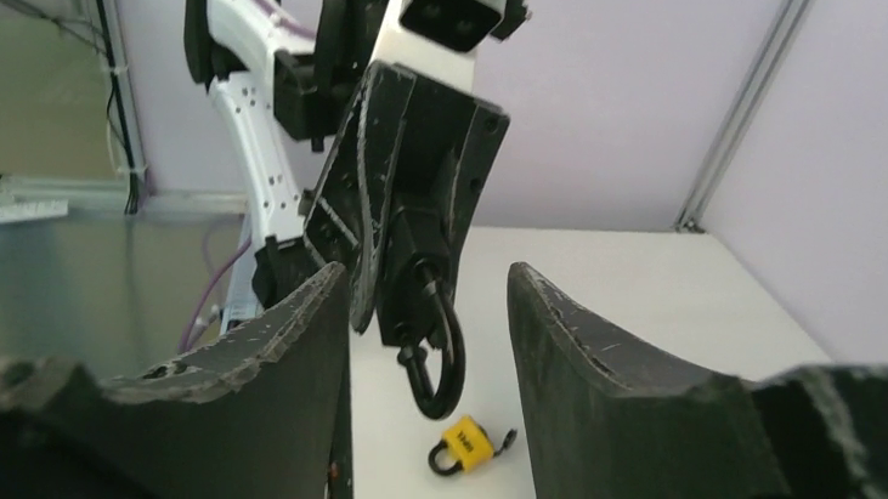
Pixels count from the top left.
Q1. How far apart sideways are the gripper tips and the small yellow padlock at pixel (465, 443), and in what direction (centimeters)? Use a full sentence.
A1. Seen from the wrist camera, the small yellow padlock at pixel (465, 443) is offset from the fingertips by 3.8 cm to the right.

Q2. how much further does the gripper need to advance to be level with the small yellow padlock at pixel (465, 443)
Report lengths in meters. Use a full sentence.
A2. Only counting the approach direction, the small yellow padlock at pixel (465, 443) is forward of the fingertip plane by 0.071 m.

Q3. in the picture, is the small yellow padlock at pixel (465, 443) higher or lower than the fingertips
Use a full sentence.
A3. In the picture, the small yellow padlock at pixel (465, 443) appears lower than the fingertips.

